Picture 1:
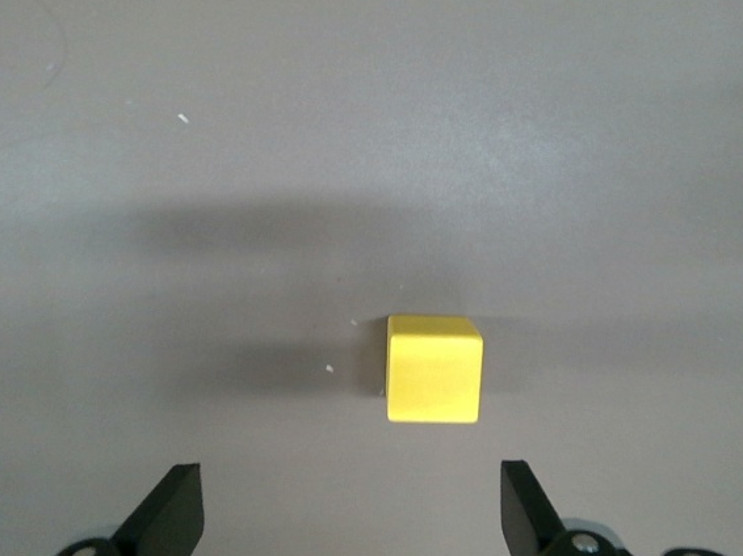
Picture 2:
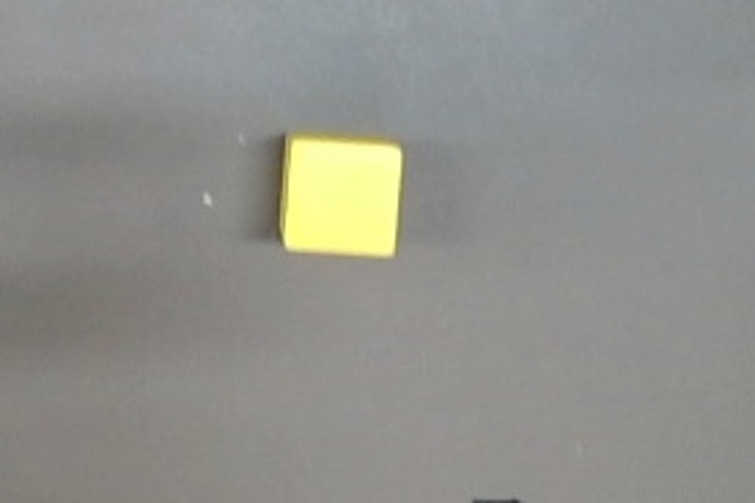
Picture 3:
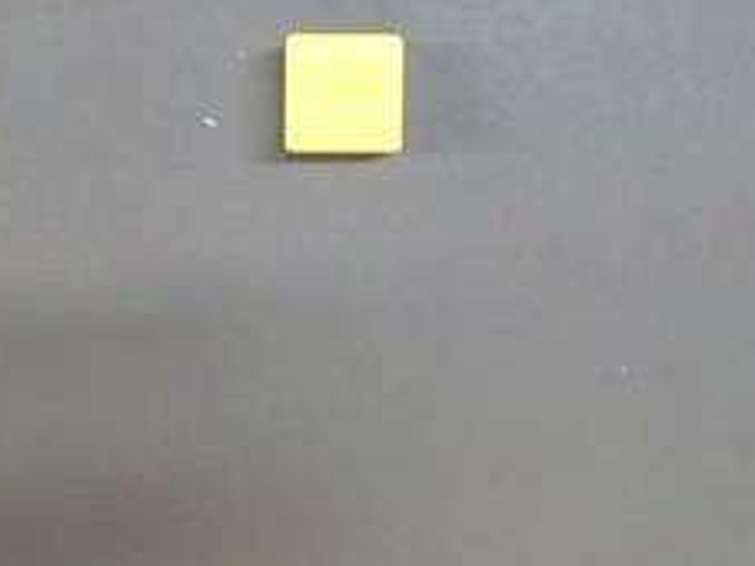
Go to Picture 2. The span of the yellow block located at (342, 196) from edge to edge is 0.052 meters.
